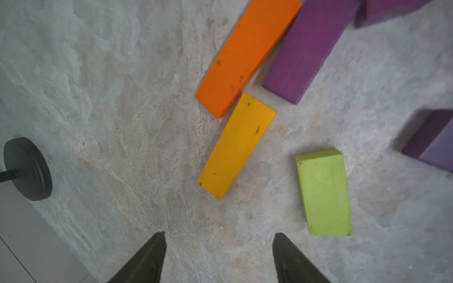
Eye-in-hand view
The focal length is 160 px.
> Where is the yellow-orange block at x=252, y=116 relative to my fingertips, in my own frame?
1.0 inches to the right, 2.1 inches up, 2.3 inches forward
> Vertical offset of the orange block at x=266, y=20 w.r.t. gripper axis, tool frame.
4.4 inches up
> Should the end effector go left or right so it's aligned with the purple block at x=323, y=18?
right
> How much approach distance remains between the fingertips and the purple block at x=323, y=18?
2.2 inches
> Before grasping the orange block at x=266, y=20, should you move the gripper right?
yep
> Would moving the gripper 4.5 inches in its pointing direction leave it still before the orange block at x=266, y=20?
nope
